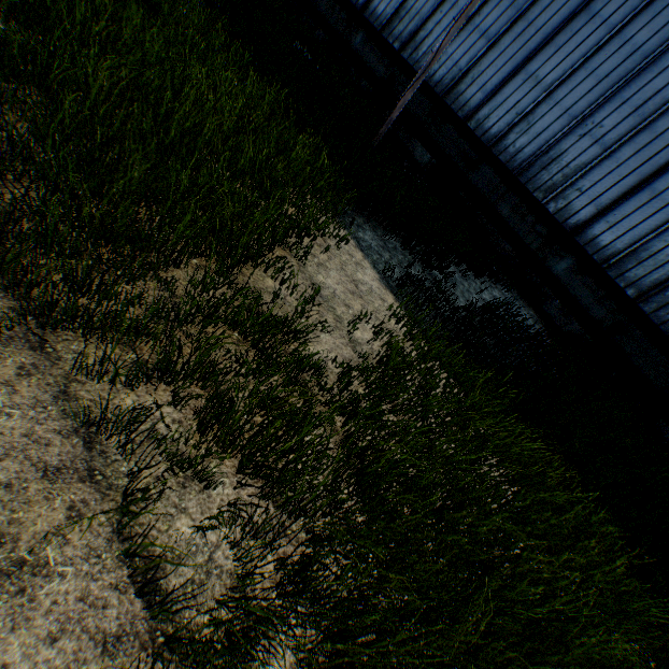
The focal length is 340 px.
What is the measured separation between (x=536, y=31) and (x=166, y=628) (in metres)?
17.5

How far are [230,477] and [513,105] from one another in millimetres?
15132

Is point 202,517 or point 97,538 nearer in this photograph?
point 97,538

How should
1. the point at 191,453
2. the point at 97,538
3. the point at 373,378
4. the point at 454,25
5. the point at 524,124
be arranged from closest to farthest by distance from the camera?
the point at 97,538 < the point at 191,453 < the point at 373,378 < the point at 454,25 < the point at 524,124

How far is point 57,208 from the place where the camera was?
283cm

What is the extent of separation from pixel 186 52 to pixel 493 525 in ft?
28.7

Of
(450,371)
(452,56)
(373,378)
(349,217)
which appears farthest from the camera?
(452,56)

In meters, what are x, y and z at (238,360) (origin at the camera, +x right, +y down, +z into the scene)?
(-0.92, 0.25, 3.29)

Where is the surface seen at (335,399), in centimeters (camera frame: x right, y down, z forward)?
(1, 73, 386)

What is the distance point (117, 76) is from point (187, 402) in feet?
14.2

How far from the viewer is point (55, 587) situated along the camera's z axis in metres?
1.85

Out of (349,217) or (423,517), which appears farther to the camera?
(349,217)

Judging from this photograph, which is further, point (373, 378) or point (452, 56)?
point (452, 56)

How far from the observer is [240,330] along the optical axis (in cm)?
353

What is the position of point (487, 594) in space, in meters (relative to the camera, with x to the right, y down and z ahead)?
(1.37, 2.33, 3.09)

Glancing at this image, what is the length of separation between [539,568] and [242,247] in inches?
190

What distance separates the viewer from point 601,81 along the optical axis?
1103 cm

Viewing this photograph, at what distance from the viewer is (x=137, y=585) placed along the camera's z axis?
2.04 meters

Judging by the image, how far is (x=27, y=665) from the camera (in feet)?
5.44

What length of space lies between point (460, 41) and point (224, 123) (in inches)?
511

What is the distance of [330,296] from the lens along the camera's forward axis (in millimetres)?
4991

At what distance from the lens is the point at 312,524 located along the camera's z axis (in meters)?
2.75

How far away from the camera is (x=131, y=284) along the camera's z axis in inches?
125
